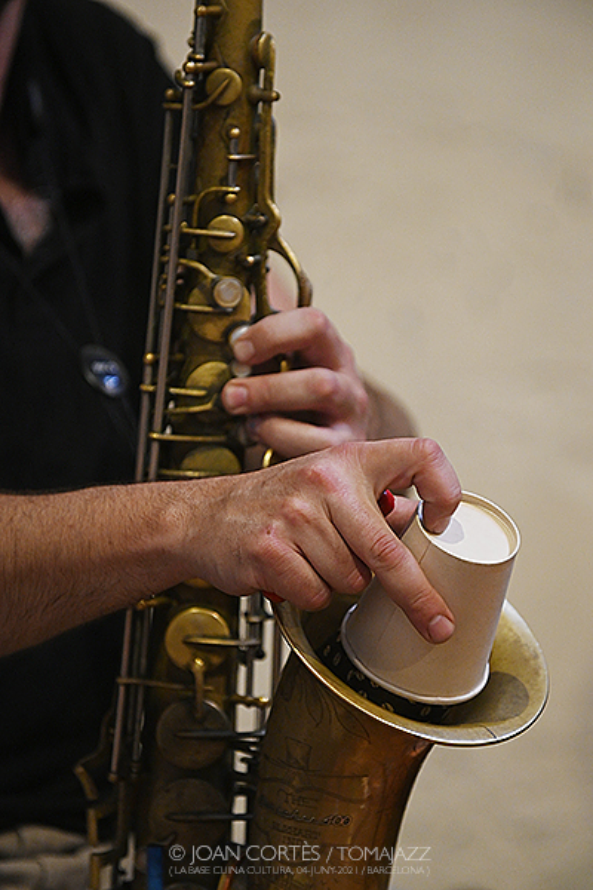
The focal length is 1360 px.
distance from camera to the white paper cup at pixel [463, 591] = 0.64 metres
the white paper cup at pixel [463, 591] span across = 0.06 metres
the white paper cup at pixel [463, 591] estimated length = 0.10 metres
